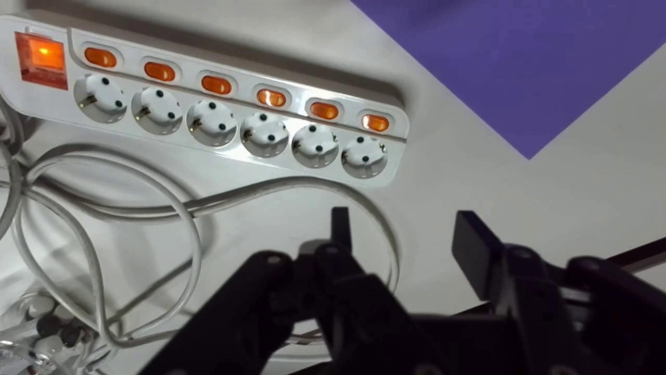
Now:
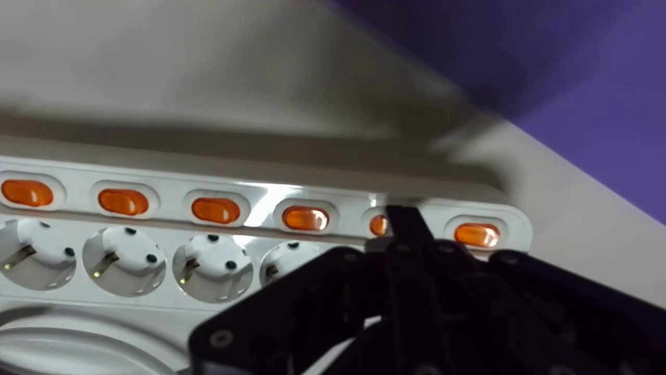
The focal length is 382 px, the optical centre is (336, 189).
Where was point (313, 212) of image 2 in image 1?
[276, 95]
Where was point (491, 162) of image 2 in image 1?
[398, 82]
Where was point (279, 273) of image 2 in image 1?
[252, 136]
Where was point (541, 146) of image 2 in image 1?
[431, 75]
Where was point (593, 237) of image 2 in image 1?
[462, 144]
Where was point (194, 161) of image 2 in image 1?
[203, 53]
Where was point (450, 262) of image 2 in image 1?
on the gripper
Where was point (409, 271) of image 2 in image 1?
on the gripper
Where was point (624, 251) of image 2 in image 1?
[481, 156]
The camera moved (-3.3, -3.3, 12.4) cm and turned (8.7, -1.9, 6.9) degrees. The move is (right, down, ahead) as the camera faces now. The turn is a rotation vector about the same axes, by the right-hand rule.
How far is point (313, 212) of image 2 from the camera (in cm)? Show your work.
Same point in image 1: (276, 95)
Lens distortion: small
Corrected for the turn = (276, 95) rotated by (-8.7, 1.9, -6.9) degrees = (283, 162)
Shift in y = 162 - 212 = -50 px
Pixels from centre = 162 - 189 = -27 px
Depth = (focal length * move down - pixels from centre * move ahead) / shift = (382 * (-3.3) - (-27) * 12.4) / (-50) = (-1260.6 - (-334.8)) / (-50) = -925.8 / (-50) = 18.5 cm
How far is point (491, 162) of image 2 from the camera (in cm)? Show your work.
Same point in image 1: (398, 82)
Lens distortion: small
Corrected for the turn = (398, 82) rotated by (-8.7, 1.9, -6.9) degrees = (399, 135)
Shift in x = 399 - 491 = -92 px
Pixels from centre = 399 - 336 = 63 px
Depth = (focal length * move right - pixels from centre * move ahead) / shift = (382 * (-3.3) - 63 * 12.4) / (-92) = (-1260.6 - 781.2) / (-92) = -2041.8 / (-92) = 22.2 cm
